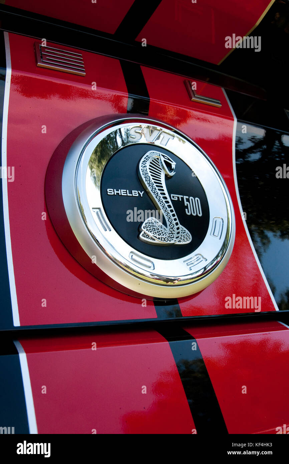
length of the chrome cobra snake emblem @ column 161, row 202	3 inches.
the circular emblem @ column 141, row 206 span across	6 inches.
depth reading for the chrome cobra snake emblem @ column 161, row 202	15 inches.
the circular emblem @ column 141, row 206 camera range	15 inches.
